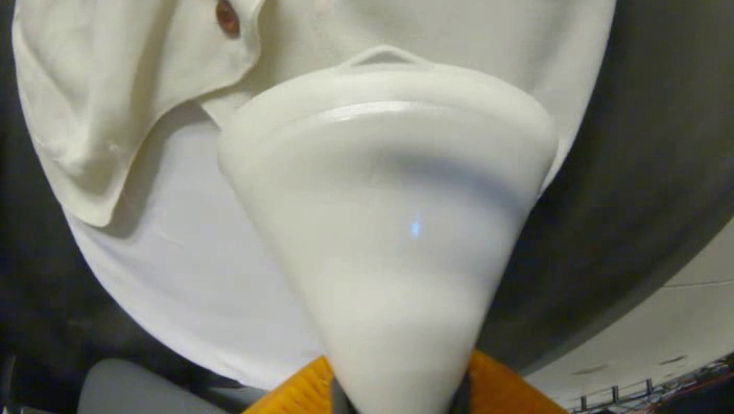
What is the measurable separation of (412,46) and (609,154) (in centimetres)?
10.5

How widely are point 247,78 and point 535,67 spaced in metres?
0.12

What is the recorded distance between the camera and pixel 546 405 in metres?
0.07

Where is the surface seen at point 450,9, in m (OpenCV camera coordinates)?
(0.028, -0.084, 0.101)

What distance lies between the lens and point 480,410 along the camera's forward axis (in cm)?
7.8

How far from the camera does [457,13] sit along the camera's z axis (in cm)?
10.1

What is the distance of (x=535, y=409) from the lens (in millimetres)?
73

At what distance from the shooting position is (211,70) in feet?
0.41

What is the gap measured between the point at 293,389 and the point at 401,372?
4.0 centimetres

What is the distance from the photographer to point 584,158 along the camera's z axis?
5.09 inches

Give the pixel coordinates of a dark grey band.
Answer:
(693, 115)

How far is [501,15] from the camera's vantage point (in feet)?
0.32

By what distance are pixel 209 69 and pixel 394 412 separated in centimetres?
16.9

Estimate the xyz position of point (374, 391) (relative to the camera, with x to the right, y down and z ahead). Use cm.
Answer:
(0.0, 6.7, 9.2)

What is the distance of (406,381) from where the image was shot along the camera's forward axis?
0.09 meters

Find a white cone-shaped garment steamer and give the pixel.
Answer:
(391, 240)
